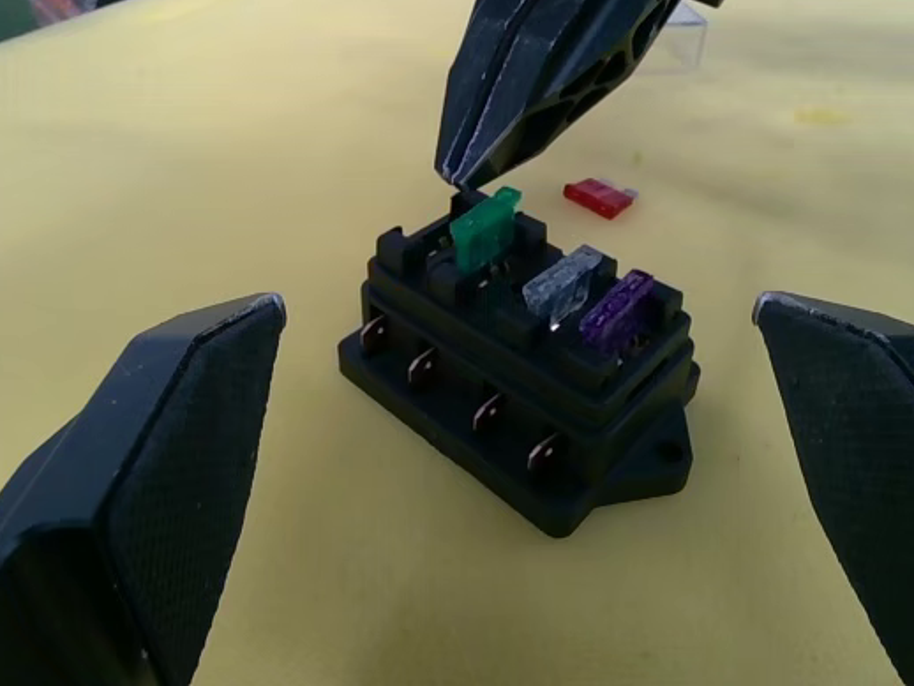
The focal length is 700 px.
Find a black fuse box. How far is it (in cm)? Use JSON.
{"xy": [567, 429], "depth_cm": 12.6}
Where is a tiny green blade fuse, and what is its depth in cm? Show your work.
Pixel: (484, 228)
Edges: (474, 208), (504, 252)
Size in pixels = sqrt((504 - 474)^2 + (252 - 208)^2) = 53 px
Physical size ≈ 1.1 cm
Depth = focal length * physical size / size in pixels = 700 * 1.1 / 53 = 14.5 cm
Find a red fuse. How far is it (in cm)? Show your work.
Pixel: (599, 196)
Edges: (564, 186), (626, 207)
Size in pixels = sqrt((626 - 564)^2 + (207 - 186)^2) = 65 px
Physical size ≈ 2.1 cm
Depth = focal length * physical size / size in pixels = 700 * 2.1 / 65 = 22.6 cm
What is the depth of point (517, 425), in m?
0.137
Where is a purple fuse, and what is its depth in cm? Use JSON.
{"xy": [614, 323], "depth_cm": 12.9}
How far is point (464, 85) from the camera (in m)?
0.135
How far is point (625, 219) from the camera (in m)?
0.214
